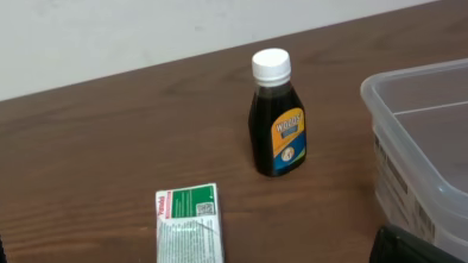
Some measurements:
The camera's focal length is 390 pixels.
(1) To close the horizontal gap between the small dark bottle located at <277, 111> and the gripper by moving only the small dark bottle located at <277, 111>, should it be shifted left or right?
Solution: left
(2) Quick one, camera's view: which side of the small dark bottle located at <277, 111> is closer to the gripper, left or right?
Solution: left
